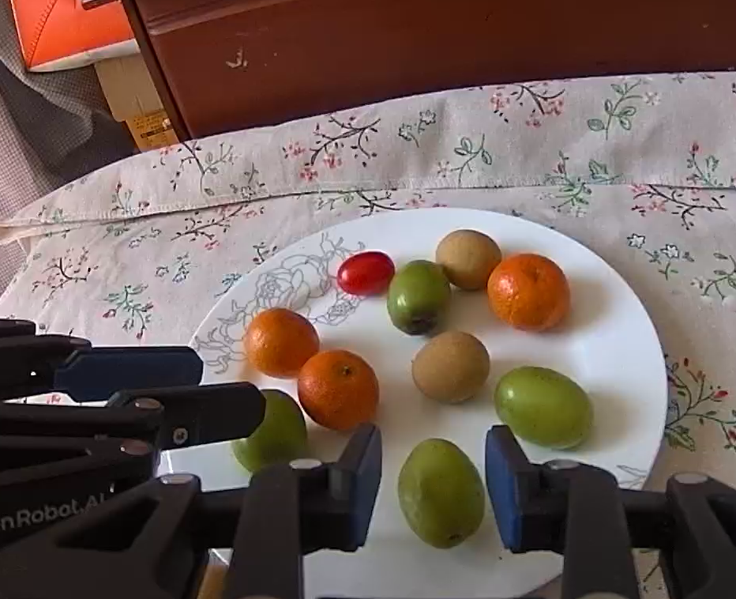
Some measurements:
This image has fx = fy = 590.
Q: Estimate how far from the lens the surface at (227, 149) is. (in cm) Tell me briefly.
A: About 36.2 cm.
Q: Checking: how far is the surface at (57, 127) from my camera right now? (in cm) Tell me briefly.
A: 52.6 cm.
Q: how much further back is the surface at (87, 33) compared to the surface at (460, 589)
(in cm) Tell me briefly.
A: It's 27.0 cm deeper.
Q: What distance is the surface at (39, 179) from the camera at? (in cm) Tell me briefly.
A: 51.7 cm.
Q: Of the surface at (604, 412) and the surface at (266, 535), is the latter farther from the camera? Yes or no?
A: no
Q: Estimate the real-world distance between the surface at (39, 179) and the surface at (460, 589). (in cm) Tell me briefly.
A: Roughly 54.4 cm.
